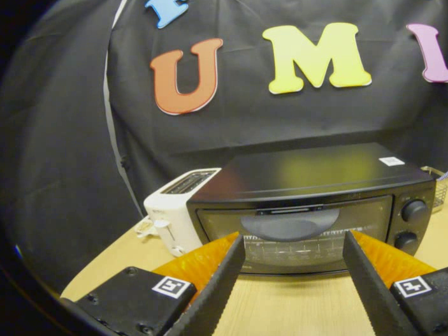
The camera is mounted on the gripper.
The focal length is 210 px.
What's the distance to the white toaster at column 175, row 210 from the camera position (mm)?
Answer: 343
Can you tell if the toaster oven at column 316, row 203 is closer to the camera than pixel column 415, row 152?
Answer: yes
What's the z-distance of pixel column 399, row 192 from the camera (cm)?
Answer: 16.5
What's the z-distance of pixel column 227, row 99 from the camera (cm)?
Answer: 65.3
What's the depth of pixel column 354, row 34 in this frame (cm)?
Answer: 47.8
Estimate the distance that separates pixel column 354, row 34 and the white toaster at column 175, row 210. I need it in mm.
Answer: 808
